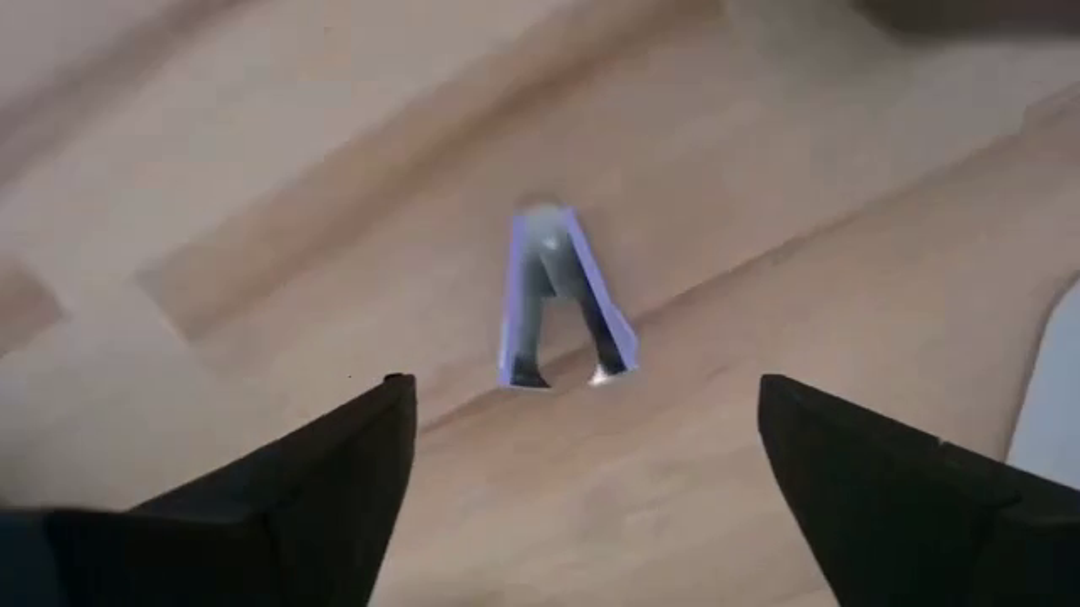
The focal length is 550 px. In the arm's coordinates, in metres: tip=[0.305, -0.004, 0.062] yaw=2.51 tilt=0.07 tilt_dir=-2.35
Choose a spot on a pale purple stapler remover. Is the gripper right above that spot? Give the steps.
Pale purple stapler remover: pixel (552, 270)
Going straight down, the gripper lands at: (575, 316)
Offset right in the picture: about -0.008 m
Offset up in the picture: about 0.015 m
Picture right, in the arm's axes = (cos(yaw), sin(yaw)) = (cos(2.51), sin(2.51)) = (-0.807, 0.590)
Picture up, in the arm's axes = (-sin(yaw), cos(yaw)) = (-0.590, -0.807)
Move = offset right * picture right + offset up * picture up = -0.008 * (-0.807, 0.590) + 0.015 * (-0.590, -0.807) = (-0.002, -0.017) m
Target = tip + move = (0.305, -0.004) + (-0.002, -0.017) = (0.303, -0.021) m
Distance to move = sqrt((-0.002)^2 + (-0.017)^2) = 0.017 m
Lined up (within 0.02 m)? 0.017 < 0.02, so yes
